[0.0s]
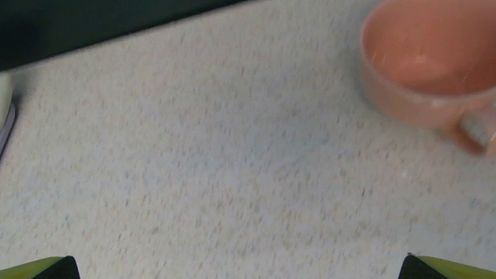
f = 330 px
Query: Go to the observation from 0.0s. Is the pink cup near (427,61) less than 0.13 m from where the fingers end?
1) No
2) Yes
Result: 1
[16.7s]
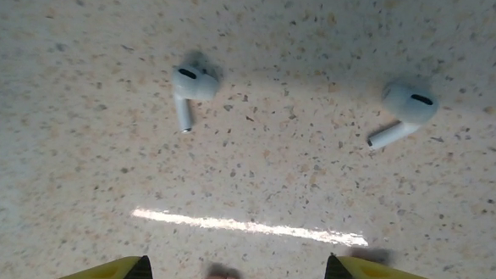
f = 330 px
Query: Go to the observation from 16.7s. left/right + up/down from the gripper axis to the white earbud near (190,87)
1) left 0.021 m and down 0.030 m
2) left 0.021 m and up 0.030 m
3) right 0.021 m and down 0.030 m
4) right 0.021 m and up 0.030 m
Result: 2
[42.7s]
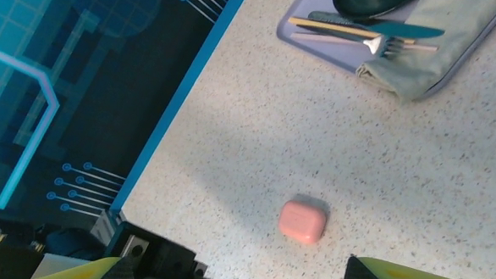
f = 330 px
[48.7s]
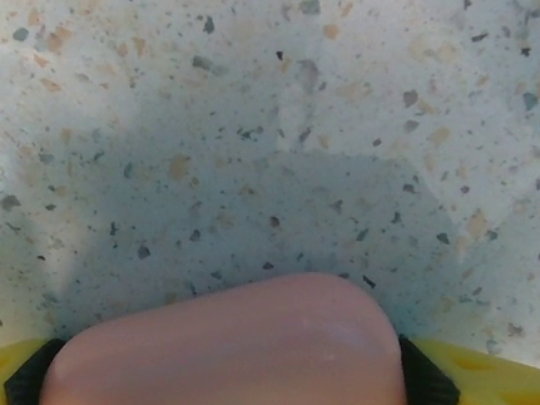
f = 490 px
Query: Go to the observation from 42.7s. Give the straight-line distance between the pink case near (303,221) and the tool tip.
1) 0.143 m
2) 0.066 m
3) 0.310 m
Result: 3
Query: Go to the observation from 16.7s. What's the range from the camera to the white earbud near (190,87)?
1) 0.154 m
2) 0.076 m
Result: 1
